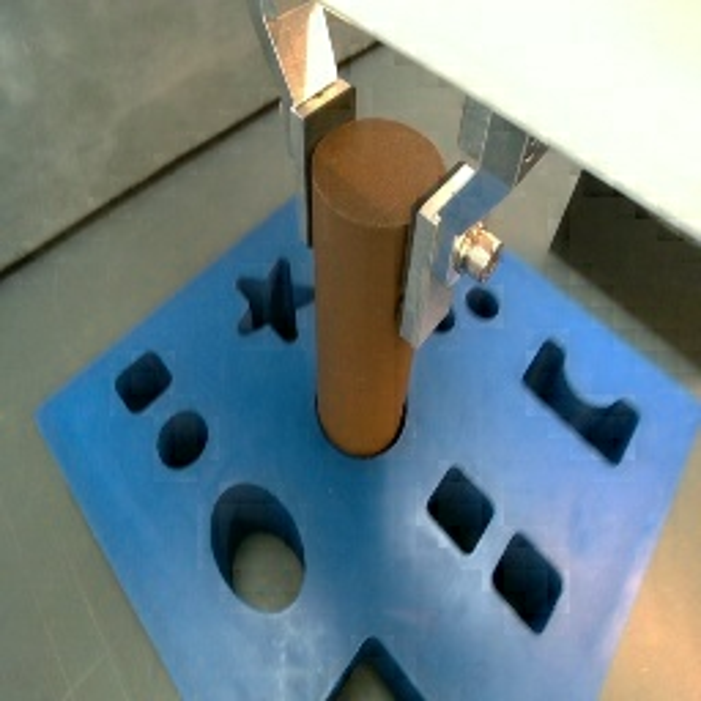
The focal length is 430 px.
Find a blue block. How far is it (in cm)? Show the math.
Pixel: (502, 546)
Opposite edges: (46, 408), (652, 545)
Size in pixels = sqrt((652 - 46)^2 + (545 - 408)^2) = 621 px
Physical size: about 27.1 cm
Distance = focal length * physical size / size in pixels = 430 * 27.1 / 621 = 18.8 cm
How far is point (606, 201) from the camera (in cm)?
28.0
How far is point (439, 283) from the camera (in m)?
0.128
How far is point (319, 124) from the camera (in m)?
0.133
